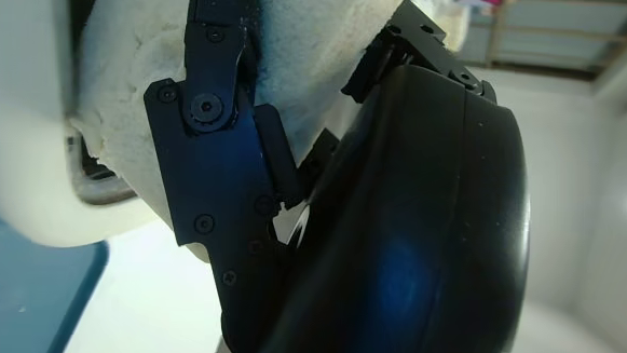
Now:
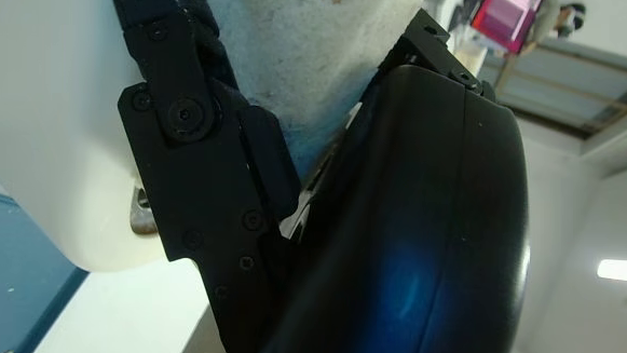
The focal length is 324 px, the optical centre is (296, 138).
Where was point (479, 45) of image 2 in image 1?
[460, 5]
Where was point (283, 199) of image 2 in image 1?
moved
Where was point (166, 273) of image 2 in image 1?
[179, 277]
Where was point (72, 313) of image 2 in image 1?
[89, 327]
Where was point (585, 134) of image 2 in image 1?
[591, 75]
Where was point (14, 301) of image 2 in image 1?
[25, 320]
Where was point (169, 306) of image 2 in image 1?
[191, 310]
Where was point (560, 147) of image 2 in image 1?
[568, 92]
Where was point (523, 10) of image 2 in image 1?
out of view
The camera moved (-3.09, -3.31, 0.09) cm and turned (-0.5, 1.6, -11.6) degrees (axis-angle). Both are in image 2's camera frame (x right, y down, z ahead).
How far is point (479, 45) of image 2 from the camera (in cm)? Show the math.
Match in image 1: (460, 5)
Lens distortion: small
Without the rotation = (460, 5) rotated by (0.5, -1.6, 11.6) degrees = (473, 38)
Shift in y = 38 - 45 = -7 px, too small to triangulate
Depth ≈ 149.9 cm
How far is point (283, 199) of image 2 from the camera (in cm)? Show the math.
Match in image 1: it moved, so can't triangulate
Depth ≈ 7.7 cm
